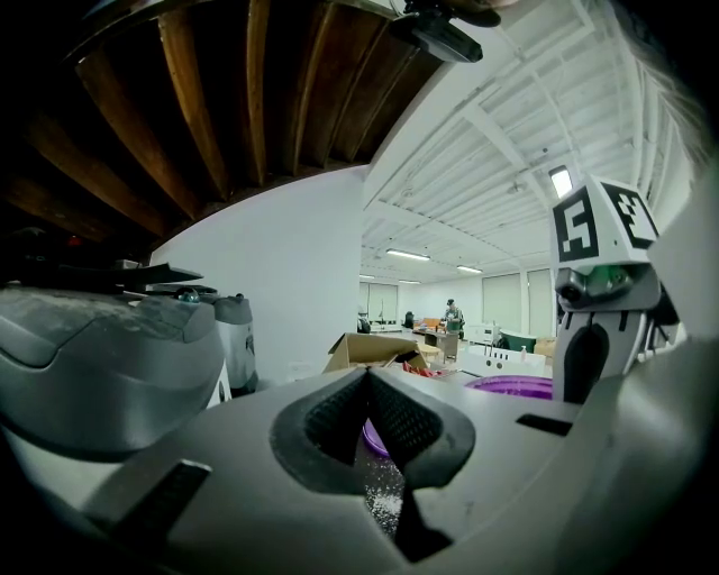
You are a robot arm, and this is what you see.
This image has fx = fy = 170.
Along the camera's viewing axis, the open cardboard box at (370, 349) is 96.8 centimetres out.
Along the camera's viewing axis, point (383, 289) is 528.6 centimetres out.
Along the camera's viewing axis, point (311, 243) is 131.5 centimetres out.
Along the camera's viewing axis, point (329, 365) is 91.5 centimetres out.
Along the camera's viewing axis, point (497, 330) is 434.0 centimetres out.
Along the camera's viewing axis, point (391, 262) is 450.7 centimetres out.
